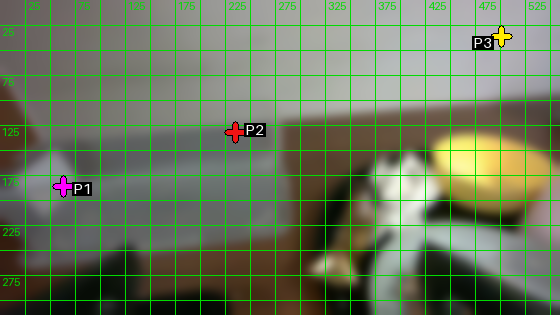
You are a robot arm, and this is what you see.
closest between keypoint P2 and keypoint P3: Keypoint P2.
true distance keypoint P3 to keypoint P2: 0.540 metres.
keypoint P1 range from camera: 0.273 metres.
